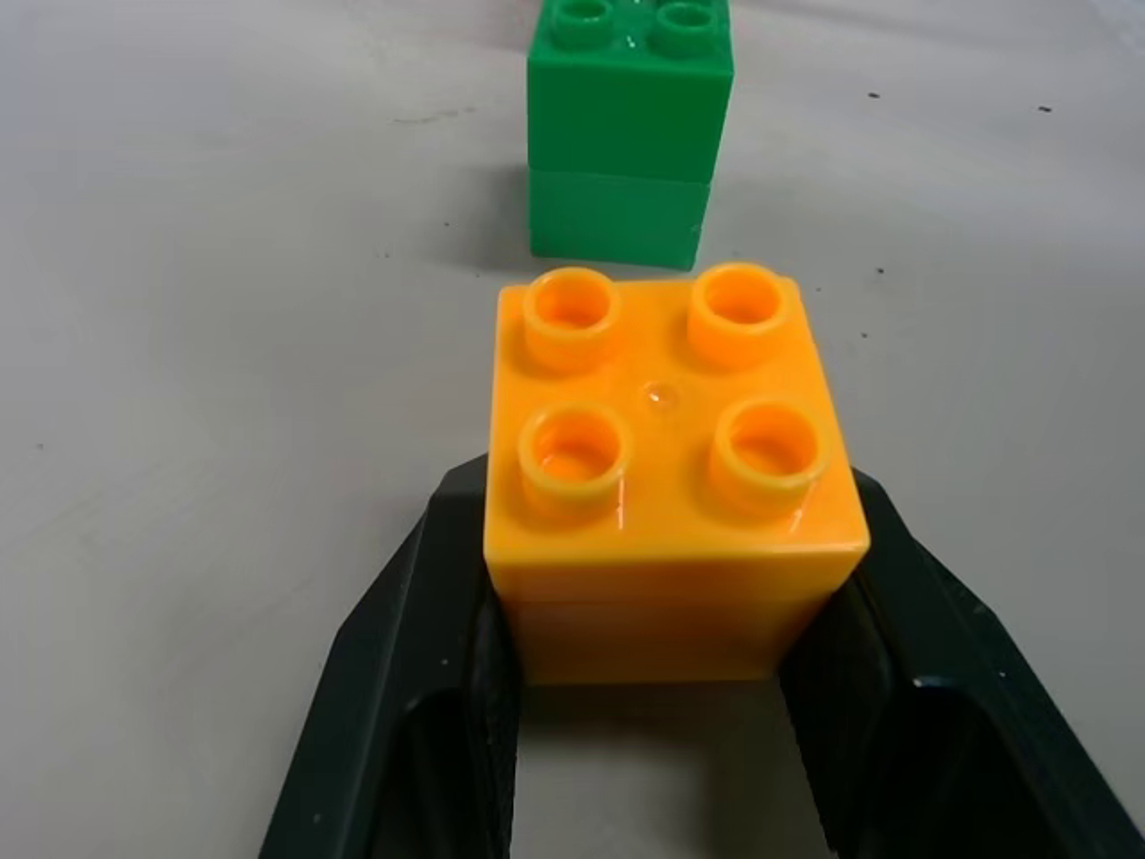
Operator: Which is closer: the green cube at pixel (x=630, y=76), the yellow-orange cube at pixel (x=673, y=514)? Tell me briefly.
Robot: Should be the yellow-orange cube.
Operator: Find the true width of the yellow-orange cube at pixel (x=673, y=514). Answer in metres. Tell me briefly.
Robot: Just about 0.035 m.
